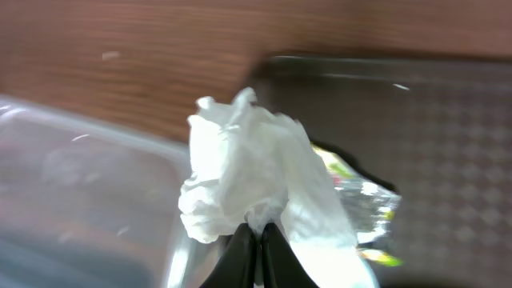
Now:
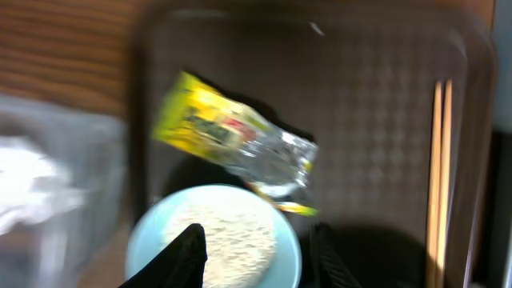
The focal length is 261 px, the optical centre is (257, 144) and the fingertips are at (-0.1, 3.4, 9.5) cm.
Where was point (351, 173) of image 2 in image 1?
[435, 227]
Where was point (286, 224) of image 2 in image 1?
[370, 274]
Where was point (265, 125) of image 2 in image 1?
[347, 172]
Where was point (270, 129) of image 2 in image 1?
[352, 176]
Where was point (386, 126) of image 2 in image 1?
[475, 183]
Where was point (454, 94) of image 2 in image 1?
out of view
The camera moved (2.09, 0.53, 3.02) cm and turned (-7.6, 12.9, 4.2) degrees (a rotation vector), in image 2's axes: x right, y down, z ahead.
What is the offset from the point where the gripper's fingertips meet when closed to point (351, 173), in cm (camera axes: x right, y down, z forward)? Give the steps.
Same point in image 1: (435, 227)
Lens distortion: small
Without the rotation = (435, 227) rotated by (7.6, -12.9, -4.2) degrees = (359, 174)
Parallax in x = 359 - 351 = 8 px, too small to triangulate
Depth ~ 22.6 cm
Right of the camera = (x - centre x) * depth / focal length = (351 - 257) * 22.6 / 261 = 8.1 cm
Down from the camera = (y - centre y) * depth / focal length = (173 - 144) * 22.6 / 261 = 2.5 cm
Offset = (right, down, depth) - fingertips = (8.1, 2.5, 22.6) - (-0.1, 3.4, 9.5) = (8.2, -0.9, 13.1) cm
If I closed now, would that point be between the fingertips? no
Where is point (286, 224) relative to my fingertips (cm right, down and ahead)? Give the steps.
Same point in image 1: (370, 274)
Lens distortion: small
Without the rotation = (370, 274) rotated by (7.6, -12.9, -4.2) degrees = (308, 221)
Parallax in x = 308 - 286 = 22 px
Pixels from centre = 308 - 257 = 51 px
Depth = (focal length * move right - pixels from centre * move ahead) / parallax = (261 * 2.09 - 51 * 3.02) / 22 = (545.49 - 154.02) / 22 = 391.47 / 22 = 17.8 cm
Right of the camera = (x - centre x) * depth / focal length = (286 - 257) * 17.8 / 261 = 2.0 cm
Down from the camera = (y - centre y) * depth / focal length = (224 - 144) * 17.8 / 261 = 5.5 cm
Offset = (right, down, depth) - fingertips = (2.0, 5.5, 17.8) - (-0.1, 3.4, 9.5) = (2.1, 2.1, 8.3) cm
If I closed now, would that point be between the fingertips? no
